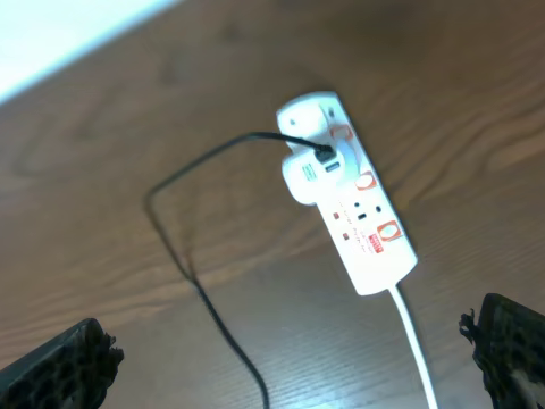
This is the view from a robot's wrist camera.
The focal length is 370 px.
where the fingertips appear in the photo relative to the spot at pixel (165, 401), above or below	above
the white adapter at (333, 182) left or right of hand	right
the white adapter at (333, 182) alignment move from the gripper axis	right by 0.05 metres / down by 0.05 metres
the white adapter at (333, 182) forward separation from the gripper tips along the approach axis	0.24 metres
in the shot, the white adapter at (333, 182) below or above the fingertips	above
